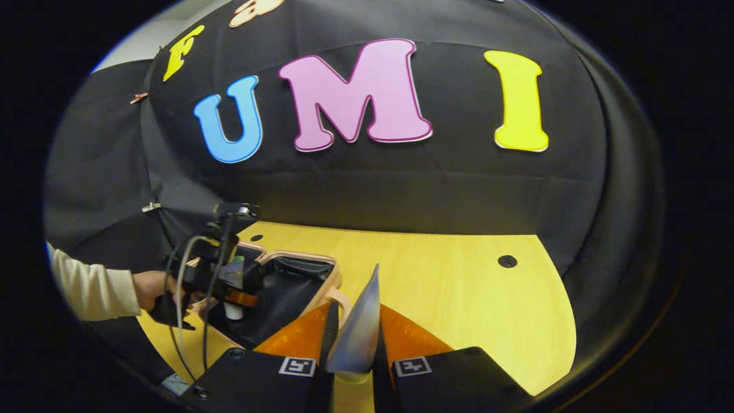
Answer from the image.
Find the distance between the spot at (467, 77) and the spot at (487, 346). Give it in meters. Around 0.621m, point to point.
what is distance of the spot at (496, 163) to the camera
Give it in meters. Depth: 0.452m.
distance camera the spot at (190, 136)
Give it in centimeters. 56.6cm or so.
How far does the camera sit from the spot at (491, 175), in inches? 18.6in.
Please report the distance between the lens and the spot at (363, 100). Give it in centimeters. Roughly 43.6cm.
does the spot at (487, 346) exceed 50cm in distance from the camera no
